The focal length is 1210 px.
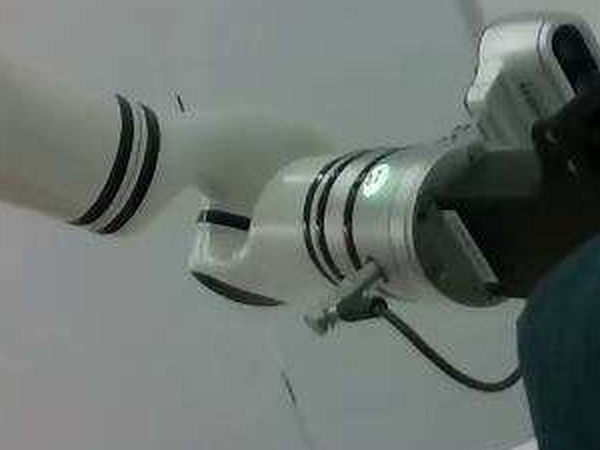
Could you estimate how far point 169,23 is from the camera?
1404 mm

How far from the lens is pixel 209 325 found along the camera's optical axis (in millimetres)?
1463

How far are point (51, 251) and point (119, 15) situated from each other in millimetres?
288

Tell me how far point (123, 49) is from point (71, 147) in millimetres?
937

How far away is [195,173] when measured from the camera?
20.54 inches

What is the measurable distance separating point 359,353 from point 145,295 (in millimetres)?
264

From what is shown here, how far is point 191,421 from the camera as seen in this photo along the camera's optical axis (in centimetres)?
147.5

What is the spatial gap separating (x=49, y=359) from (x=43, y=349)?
0.045 ft

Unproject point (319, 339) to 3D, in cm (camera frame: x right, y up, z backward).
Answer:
(2.2, -13.8, -146.2)

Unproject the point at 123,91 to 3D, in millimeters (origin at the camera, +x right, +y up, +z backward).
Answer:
(-198, 151, -1407)

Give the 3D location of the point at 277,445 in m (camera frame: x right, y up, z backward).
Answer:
(-0.028, -0.268, -1.474)

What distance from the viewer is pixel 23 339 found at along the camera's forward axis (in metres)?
1.475

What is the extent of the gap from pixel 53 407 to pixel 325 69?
517mm

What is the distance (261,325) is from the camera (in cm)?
146.1

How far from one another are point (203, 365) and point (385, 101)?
38.4 centimetres

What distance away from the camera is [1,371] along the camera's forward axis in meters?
1.477

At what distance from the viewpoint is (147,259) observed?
1.460 m

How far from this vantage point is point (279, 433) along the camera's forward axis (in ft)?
4.830
